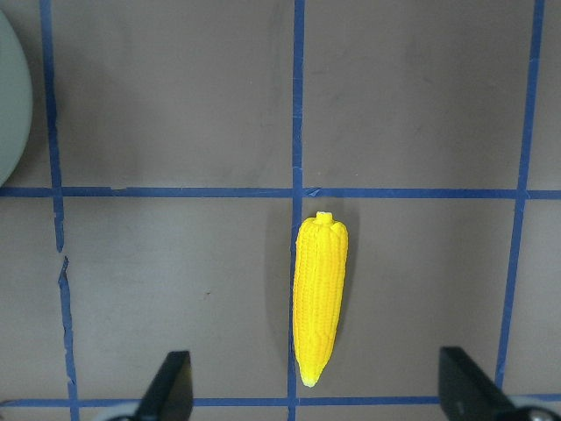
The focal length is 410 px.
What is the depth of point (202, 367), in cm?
44.7
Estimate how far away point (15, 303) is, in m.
0.43
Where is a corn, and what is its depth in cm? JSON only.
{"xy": [322, 243], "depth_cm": 38.2}
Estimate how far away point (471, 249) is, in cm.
43.2
